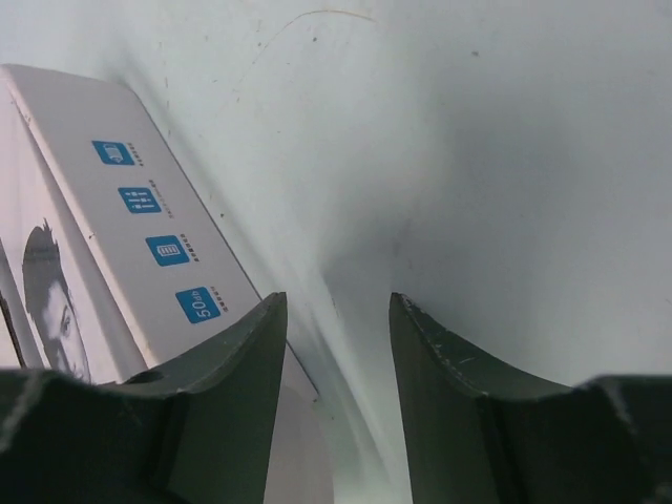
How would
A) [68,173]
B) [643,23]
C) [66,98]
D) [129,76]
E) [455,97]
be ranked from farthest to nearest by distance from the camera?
[129,76] → [66,98] → [68,173] → [455,97] → [643,23]

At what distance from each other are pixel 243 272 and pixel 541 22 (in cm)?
15.9

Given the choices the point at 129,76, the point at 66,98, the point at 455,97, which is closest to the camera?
the point at 455,97

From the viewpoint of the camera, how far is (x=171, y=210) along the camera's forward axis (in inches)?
7.70

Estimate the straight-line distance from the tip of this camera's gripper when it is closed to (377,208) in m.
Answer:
0.041

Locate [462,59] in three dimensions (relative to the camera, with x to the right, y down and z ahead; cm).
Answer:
(3.9, -6.5, 13.2)

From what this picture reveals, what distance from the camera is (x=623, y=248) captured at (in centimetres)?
11.3

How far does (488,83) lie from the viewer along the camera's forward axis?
0.128 m

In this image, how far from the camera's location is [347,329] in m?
0.173

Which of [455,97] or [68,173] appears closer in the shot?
[455,97]

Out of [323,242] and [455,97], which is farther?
[323,242]

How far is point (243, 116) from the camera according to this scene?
0.644 feet

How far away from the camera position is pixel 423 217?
0.487ft

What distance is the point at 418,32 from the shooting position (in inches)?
5.49

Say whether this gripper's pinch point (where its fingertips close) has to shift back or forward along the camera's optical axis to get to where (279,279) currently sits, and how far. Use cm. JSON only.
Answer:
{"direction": "forward", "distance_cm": 4.4}

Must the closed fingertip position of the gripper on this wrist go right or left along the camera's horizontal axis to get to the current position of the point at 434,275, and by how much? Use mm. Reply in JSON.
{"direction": "right", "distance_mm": 35}

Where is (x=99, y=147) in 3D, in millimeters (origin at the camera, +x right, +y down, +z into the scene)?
(-115, -53, 190)

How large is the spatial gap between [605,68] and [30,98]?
0.227m

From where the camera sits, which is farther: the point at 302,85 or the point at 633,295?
the point at 302,85

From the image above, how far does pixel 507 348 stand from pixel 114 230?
15.9 cm

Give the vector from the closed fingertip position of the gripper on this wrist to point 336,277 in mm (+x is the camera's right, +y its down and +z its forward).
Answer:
(-1, -9, 25)

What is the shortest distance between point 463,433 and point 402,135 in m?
0.113

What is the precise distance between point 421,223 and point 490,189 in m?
0.027

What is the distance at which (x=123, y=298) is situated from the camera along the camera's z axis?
0.498 feet

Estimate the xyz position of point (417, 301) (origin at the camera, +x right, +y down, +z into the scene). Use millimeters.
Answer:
(28, 16, 152)

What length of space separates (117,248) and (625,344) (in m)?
0.181

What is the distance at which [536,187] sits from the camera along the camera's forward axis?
12.5 cm
